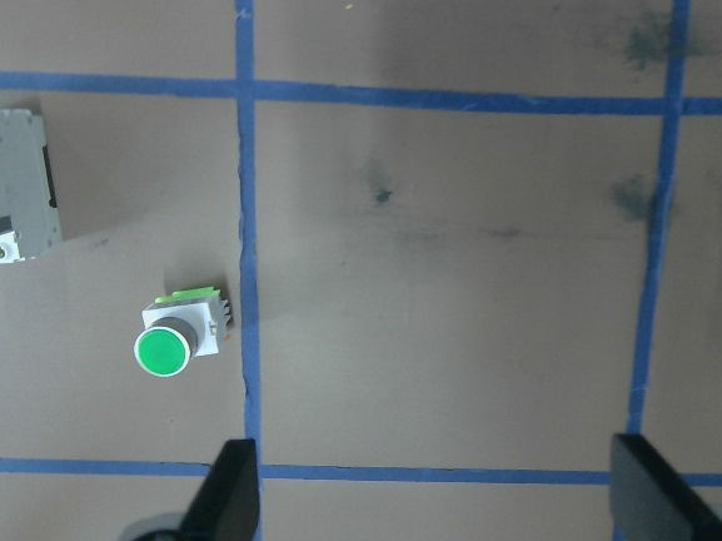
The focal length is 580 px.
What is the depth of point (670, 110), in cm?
33.0
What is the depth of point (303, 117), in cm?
32.8
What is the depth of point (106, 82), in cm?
32.2
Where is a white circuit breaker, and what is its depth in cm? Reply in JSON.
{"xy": [20, 224], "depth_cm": 30.1}
